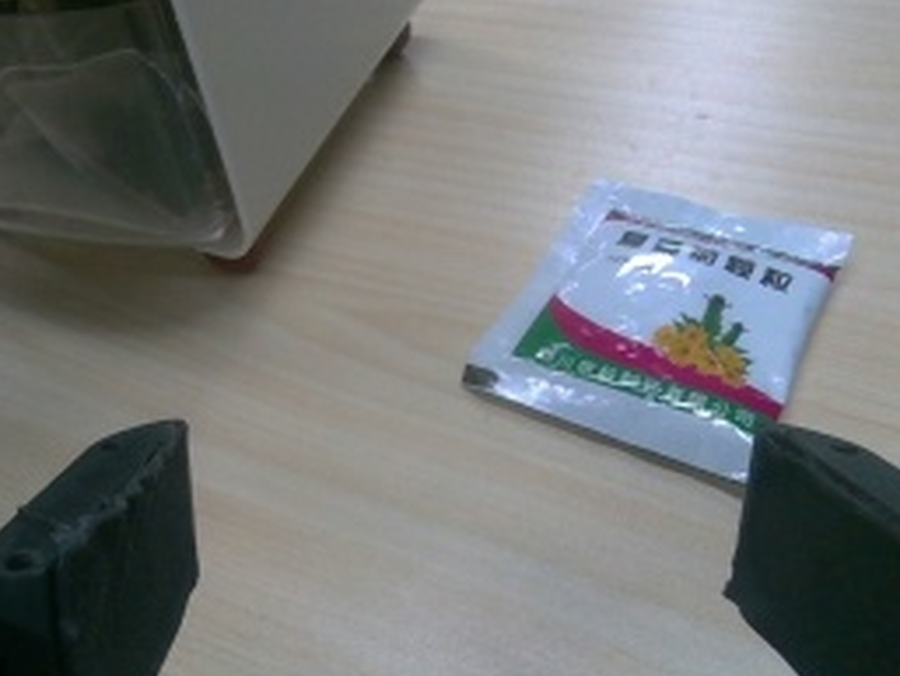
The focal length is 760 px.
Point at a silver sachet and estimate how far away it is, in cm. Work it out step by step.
Pixel: (660, 323)
Edge pixels: (539, 269), (798, 364)
Apparent size = √((798 − 539)² + (364 − 269)²) = 276 px
True size ≈ 6.6 cm
Depth = focal length × true size / apparent size = 760 × 6.6 / 276 = 18.2 cm
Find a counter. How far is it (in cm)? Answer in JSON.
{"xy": [390, 569], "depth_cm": 15.7}
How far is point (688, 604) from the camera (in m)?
0.146
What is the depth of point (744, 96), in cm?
24.5
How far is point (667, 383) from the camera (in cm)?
17.0
